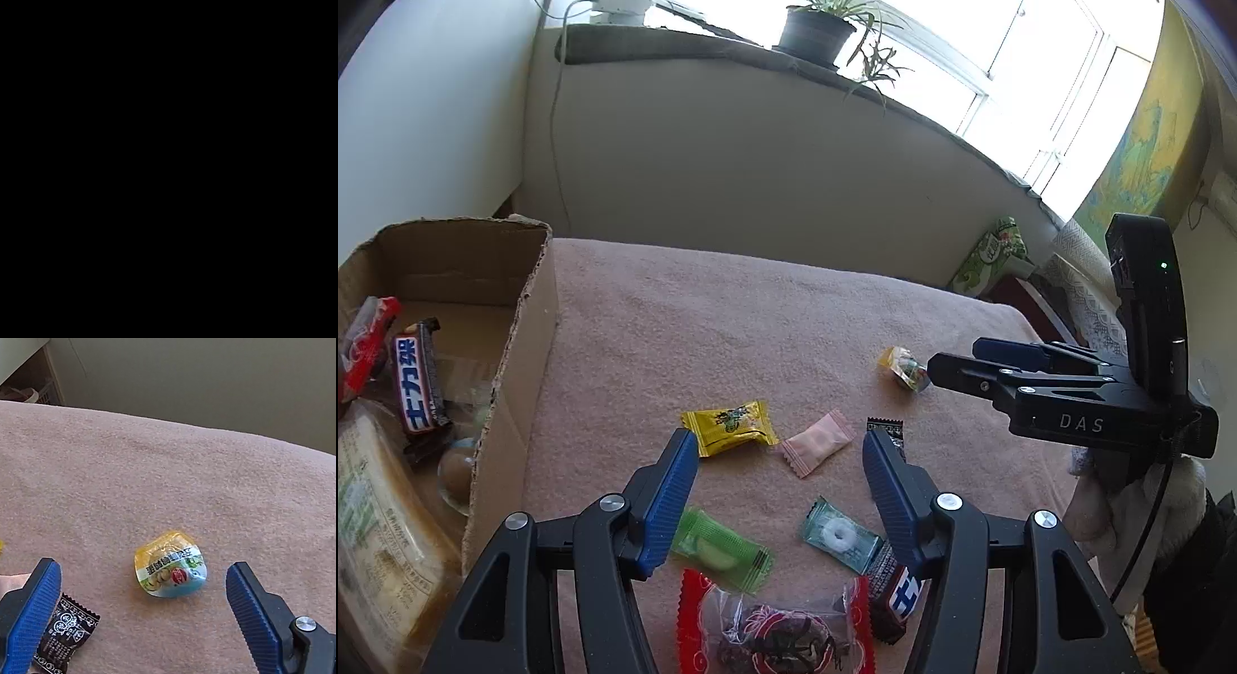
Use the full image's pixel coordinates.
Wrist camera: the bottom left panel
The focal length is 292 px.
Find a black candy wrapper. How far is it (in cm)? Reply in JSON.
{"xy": [62, 632], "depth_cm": 14.9}
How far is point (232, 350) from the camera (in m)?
0.54
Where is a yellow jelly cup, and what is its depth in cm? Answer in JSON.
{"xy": [170, 571], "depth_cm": 15.9}
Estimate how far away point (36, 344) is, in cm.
64.9
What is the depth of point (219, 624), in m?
0.15
